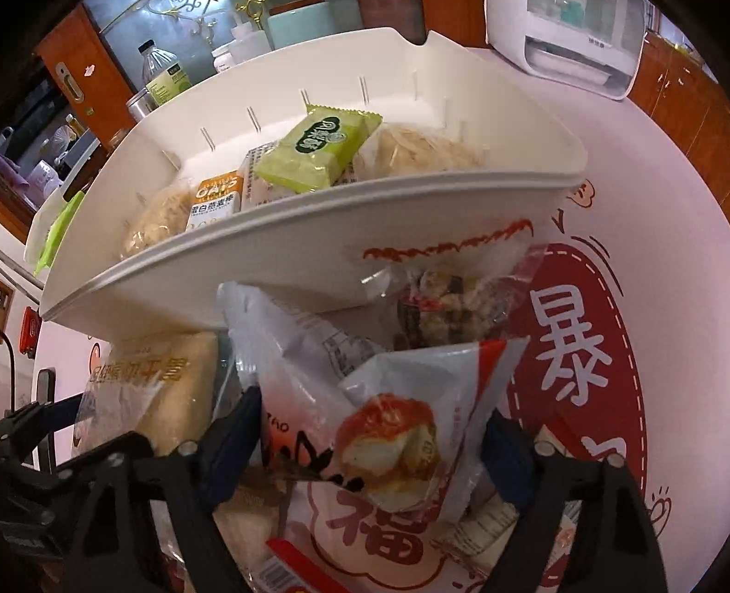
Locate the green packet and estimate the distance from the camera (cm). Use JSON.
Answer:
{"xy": [318, 152], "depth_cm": 12.7}

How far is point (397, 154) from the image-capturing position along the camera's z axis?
0.138 metres

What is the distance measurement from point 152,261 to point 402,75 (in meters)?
0.272

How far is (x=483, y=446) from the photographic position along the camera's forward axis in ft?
0.276

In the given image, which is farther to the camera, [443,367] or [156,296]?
[156,296]

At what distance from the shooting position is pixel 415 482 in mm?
73

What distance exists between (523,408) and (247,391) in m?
0.124

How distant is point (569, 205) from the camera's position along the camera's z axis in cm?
16.0

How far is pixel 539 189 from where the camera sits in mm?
66

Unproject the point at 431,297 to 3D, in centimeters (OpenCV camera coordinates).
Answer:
(2.4, 0.0, 10.0)

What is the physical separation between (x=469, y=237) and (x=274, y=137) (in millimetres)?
246

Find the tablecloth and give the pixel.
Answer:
(642, 179)

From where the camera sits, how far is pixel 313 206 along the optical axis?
0.070 metres

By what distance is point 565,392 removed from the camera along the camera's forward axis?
11.2 cm

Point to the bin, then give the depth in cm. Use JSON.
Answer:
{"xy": [272, 253], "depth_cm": 8.7}

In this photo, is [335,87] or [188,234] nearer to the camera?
[188,234]

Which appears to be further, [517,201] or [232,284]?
[232,284]

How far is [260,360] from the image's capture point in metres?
0.088

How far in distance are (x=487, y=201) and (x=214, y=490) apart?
112mm

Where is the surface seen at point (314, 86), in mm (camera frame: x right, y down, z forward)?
(-49, -208, 220)
